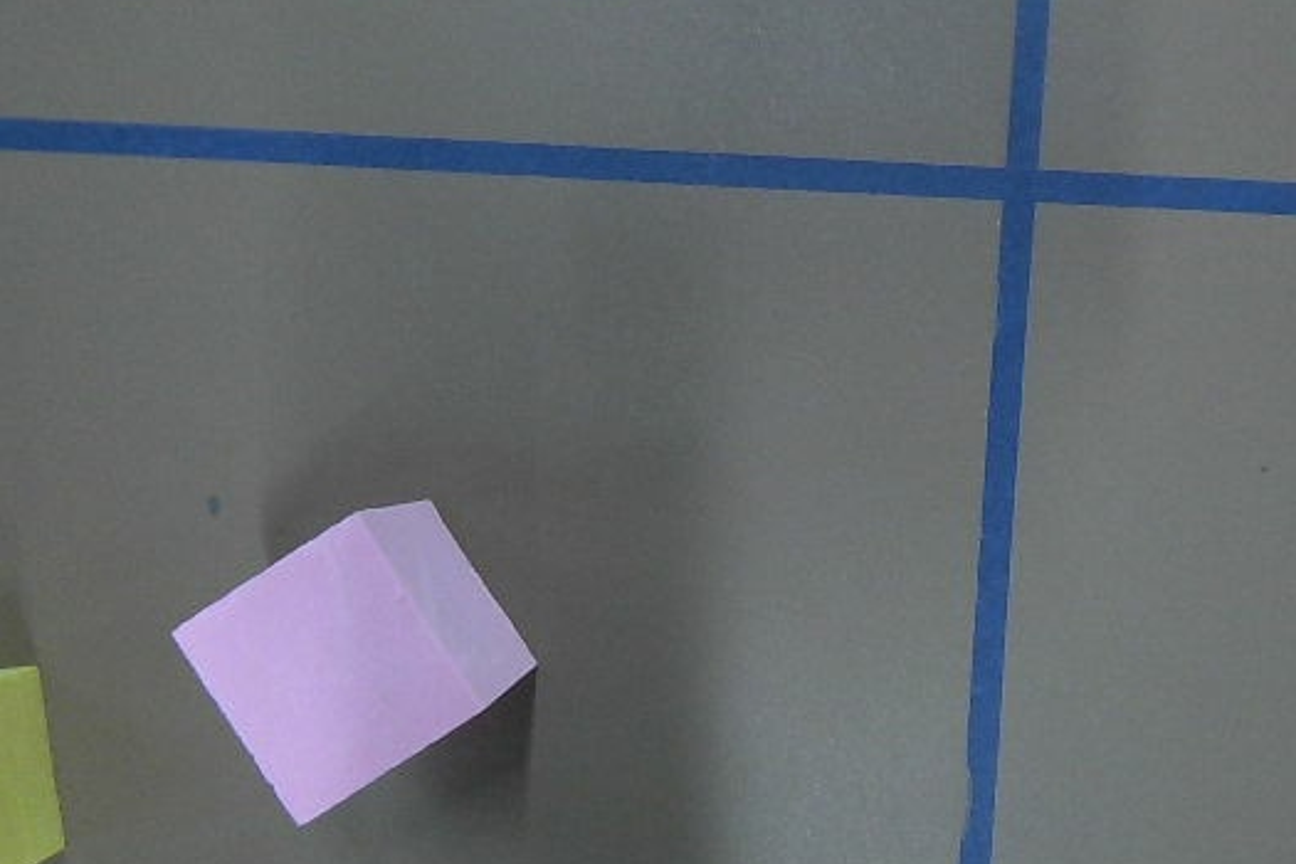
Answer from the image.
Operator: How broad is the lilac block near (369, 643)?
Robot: 3.1 in
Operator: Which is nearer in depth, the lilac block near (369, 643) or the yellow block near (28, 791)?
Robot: the lilac block
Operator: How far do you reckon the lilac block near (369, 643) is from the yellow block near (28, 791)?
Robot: 5.8 in
